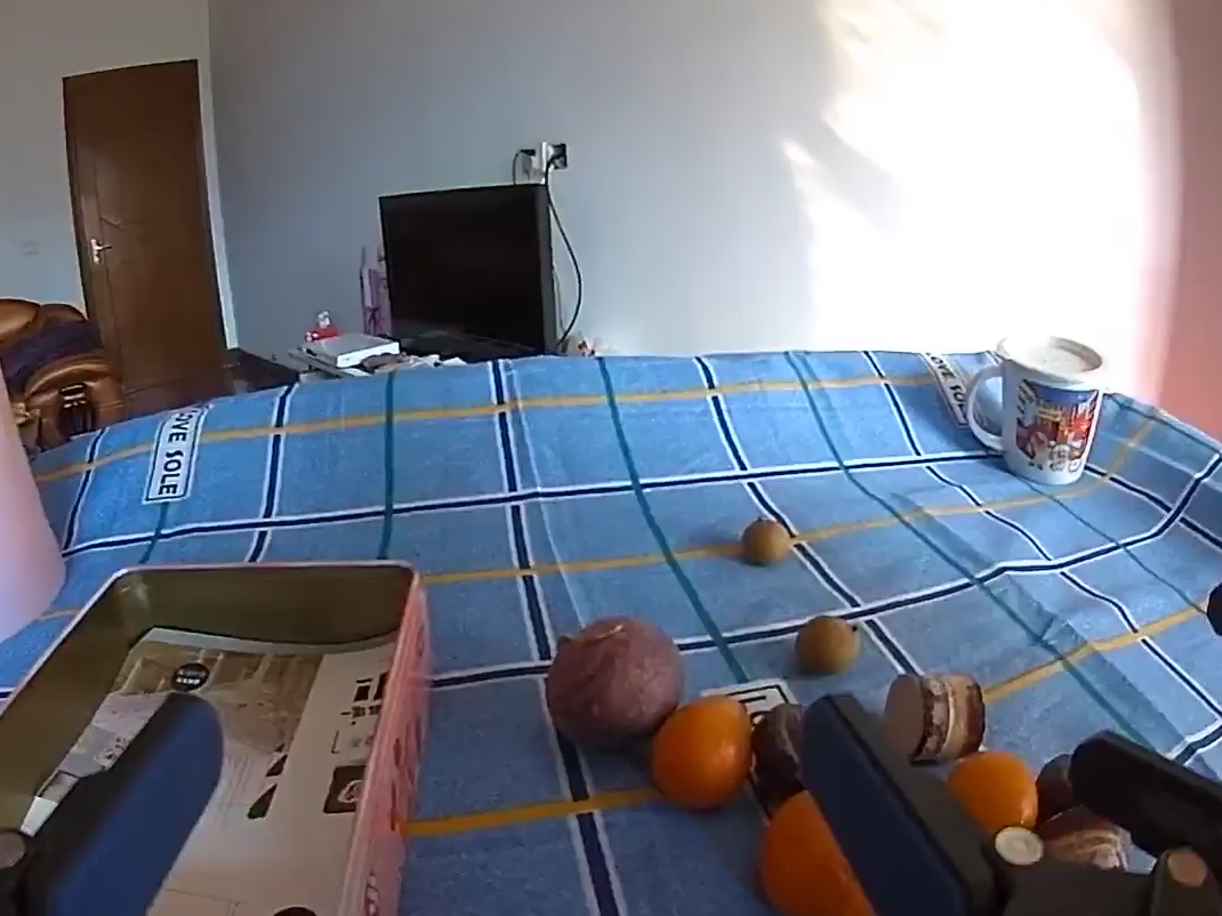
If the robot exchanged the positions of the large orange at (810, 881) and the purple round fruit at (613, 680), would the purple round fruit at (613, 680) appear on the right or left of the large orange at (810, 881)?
right

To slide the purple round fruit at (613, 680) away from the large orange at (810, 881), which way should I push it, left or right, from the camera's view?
left

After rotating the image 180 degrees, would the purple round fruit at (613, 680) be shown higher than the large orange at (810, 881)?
no

